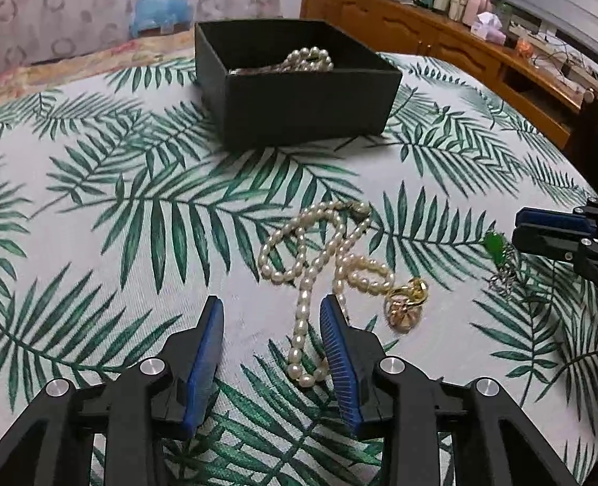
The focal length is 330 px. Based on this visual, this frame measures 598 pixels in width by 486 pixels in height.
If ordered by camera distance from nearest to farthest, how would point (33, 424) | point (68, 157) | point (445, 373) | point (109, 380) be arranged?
point (33, 424), point (109, 380), point (445, 373), point (68, 157)

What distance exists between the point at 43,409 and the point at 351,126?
23.6cm

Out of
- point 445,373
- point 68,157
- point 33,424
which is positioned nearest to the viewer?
point 33,424

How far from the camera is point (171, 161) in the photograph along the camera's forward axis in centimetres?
19.2

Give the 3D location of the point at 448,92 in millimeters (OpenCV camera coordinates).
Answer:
(187, -180, 340)

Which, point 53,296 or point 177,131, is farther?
point 177,131

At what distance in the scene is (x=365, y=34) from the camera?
4.936 ft

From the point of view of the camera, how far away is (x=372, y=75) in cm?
19.3

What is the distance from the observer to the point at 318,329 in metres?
0.142

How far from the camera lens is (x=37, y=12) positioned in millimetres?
1023

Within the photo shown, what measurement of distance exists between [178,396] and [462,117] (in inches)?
13.97

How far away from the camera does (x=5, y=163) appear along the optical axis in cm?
16.9

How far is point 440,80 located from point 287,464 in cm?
44.0

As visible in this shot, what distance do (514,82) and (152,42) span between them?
1494 mm

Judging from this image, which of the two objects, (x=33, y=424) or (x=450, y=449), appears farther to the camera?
(x=450, y=449)

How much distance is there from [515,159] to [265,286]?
28.5cm

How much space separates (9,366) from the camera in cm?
9.7

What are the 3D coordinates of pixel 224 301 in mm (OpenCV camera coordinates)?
(-33, 26, 142)

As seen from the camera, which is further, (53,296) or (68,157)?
(68,157)

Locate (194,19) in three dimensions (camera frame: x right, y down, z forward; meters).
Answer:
(-0.631, -1.391, 1.603)

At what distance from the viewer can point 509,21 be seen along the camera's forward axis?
108.2 centimetres

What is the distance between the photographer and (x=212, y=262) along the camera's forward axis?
0.153m

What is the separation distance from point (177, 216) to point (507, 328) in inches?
7.72
